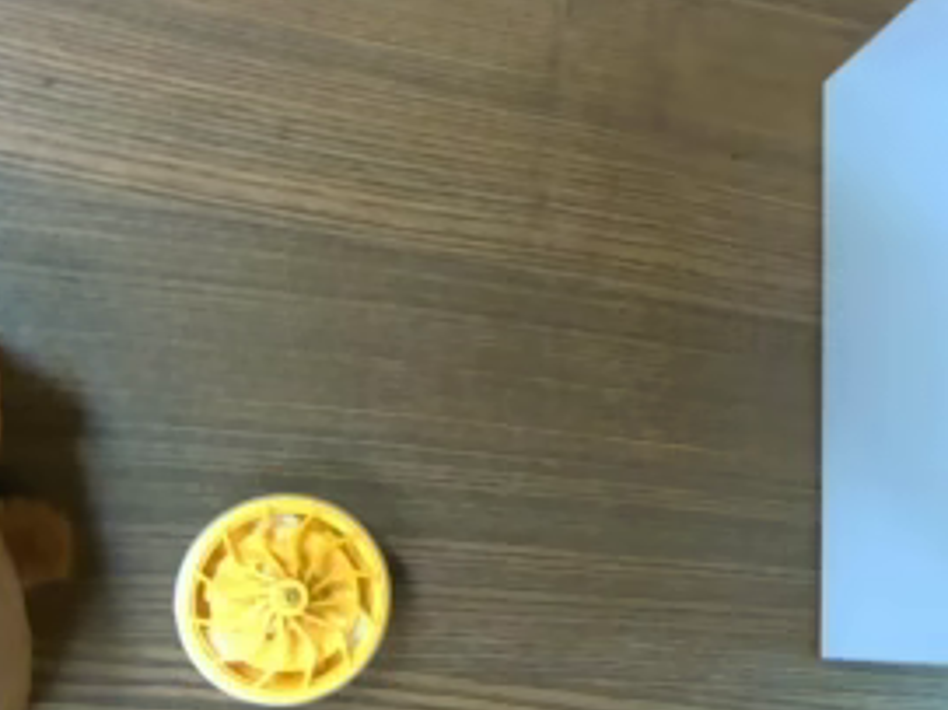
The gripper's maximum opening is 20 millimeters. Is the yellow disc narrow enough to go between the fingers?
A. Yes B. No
B.
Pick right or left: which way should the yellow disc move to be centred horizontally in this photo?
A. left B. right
B.
